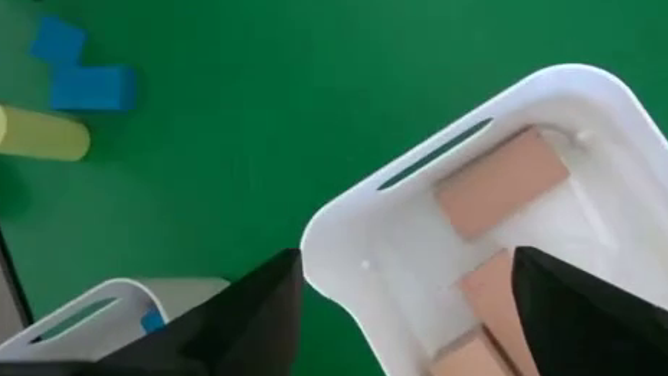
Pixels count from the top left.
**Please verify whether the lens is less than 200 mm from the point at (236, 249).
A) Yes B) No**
B

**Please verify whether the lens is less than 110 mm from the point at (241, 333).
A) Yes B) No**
A

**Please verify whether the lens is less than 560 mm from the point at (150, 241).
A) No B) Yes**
B

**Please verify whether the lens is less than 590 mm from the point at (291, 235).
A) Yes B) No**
A

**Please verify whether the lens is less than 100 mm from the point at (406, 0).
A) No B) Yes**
A

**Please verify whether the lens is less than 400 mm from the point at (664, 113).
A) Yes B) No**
A

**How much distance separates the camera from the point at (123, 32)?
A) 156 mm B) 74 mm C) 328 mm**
C

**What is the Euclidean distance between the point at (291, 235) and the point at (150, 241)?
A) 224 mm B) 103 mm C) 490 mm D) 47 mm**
B

